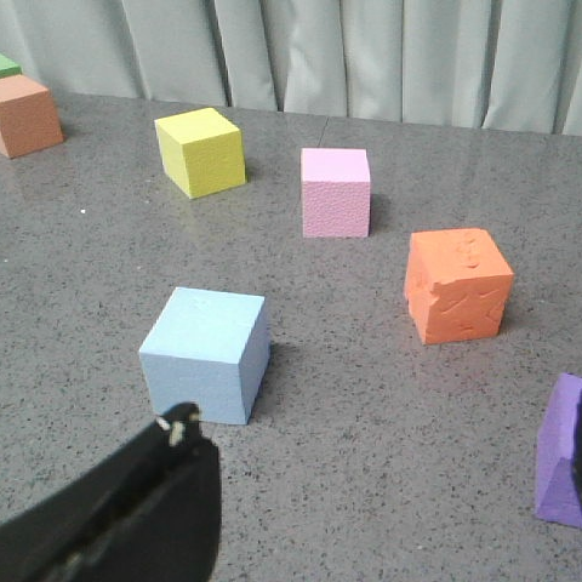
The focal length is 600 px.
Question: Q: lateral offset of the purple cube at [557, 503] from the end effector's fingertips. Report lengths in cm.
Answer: 9.3 cm to the right

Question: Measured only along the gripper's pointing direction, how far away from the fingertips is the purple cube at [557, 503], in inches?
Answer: 6.6 in

